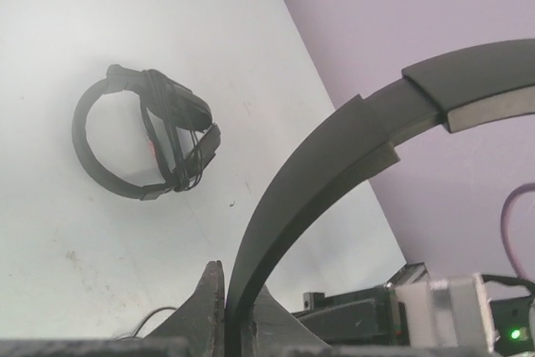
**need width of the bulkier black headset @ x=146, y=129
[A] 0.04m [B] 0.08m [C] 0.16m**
C

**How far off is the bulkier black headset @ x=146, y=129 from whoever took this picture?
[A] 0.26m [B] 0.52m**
B

